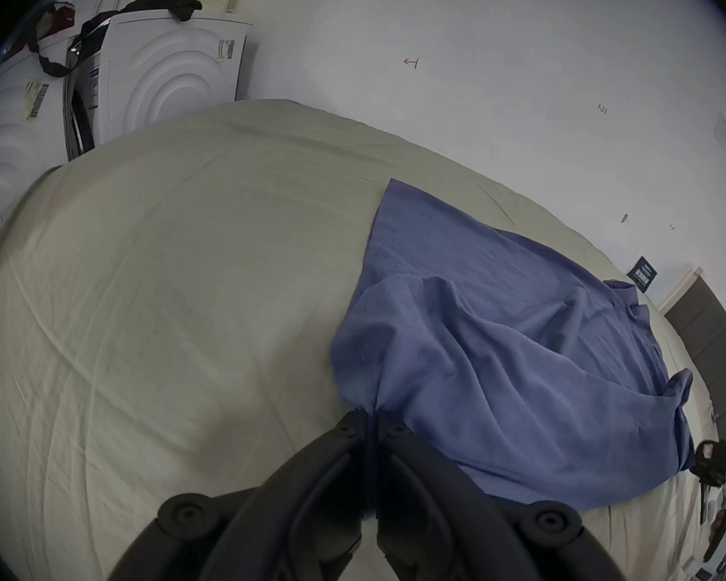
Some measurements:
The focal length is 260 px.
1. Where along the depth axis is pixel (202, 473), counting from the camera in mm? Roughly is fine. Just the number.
81
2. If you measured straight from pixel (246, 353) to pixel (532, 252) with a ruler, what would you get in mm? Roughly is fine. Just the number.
342
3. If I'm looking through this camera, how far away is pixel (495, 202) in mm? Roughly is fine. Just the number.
462
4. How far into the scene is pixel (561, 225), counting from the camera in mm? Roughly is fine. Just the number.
627
